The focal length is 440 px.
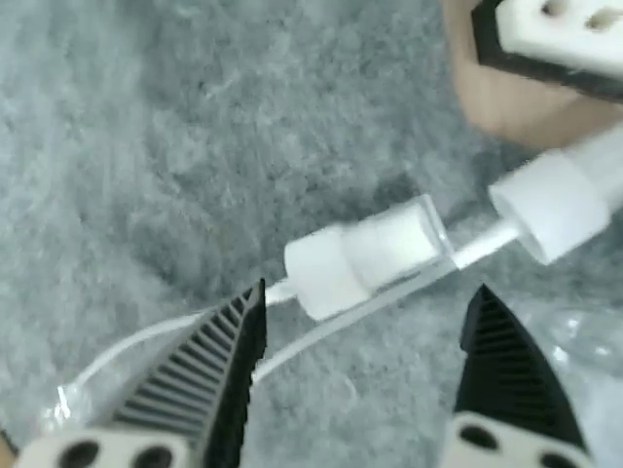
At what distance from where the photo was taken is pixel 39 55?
126mm

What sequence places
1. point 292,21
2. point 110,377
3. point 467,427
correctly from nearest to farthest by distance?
1. point 467,427
2. point 292,21
3. point 110,377

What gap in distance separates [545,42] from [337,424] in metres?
0.124

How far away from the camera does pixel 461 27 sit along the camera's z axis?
0.346 ft

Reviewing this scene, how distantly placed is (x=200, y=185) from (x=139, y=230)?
2.6 cm

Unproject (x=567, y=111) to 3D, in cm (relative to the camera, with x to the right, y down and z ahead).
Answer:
(6.3, -3.1, 10.8)

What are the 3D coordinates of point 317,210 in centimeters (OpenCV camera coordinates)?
(0.3, -0.8, 12.6)

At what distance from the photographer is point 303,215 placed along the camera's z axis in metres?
0.127

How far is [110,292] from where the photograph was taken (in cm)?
14.7

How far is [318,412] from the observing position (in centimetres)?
14.8

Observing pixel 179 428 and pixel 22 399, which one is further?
pixel 22 399

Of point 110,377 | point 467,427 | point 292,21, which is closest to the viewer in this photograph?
point 467,427

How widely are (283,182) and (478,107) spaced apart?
0.054 metres

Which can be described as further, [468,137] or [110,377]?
[110,377]

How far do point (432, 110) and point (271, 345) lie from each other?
86mm

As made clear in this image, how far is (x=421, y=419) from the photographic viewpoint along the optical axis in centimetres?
14.2

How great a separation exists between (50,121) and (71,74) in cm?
1.6

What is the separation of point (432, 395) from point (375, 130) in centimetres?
8.4

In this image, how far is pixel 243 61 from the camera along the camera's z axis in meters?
0.116

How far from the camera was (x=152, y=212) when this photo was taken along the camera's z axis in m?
0.135

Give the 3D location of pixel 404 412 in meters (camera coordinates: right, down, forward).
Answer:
(0.031, 0.057, 0.142)

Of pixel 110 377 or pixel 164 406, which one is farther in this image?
pixel 110 377

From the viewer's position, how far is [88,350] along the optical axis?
0.158 meters
